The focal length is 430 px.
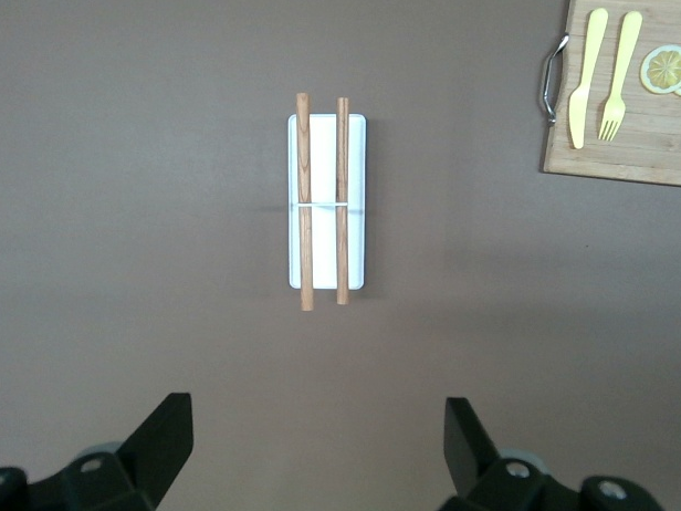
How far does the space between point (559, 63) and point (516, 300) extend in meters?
0.325

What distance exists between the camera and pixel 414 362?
2.054 feet

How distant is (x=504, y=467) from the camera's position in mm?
104

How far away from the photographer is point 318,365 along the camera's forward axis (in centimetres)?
63.3

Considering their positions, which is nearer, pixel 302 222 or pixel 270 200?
pixel 302 222

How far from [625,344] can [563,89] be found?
1.219 ft

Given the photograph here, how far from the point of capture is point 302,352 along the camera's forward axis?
0.632 meters

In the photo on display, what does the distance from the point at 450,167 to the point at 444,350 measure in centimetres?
26.1

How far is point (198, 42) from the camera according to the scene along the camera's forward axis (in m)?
0.584

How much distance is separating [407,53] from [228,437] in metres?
0.614

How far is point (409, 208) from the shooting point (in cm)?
60.0

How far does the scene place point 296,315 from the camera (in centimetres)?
62.6

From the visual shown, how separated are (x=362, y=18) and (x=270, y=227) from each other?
308mm

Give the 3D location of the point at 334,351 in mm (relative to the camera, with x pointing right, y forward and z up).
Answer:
(-9, 630, -141)

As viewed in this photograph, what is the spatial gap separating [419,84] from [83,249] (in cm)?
53.4

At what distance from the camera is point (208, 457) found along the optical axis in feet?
2.162

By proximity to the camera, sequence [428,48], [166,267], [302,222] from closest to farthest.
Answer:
[302,222]
[428,48]
[166,267]

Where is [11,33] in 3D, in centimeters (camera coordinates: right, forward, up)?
(-45.1, 59.3, 30.4)

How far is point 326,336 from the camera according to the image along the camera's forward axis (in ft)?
2.059

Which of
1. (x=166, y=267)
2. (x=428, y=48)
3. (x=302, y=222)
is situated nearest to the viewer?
(x=302, y=222)

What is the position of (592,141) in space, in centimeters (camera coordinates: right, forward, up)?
(33.7, 56.6, 15.3)

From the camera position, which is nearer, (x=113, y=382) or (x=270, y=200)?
(x=270, y=200)

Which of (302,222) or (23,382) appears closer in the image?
(302,222)
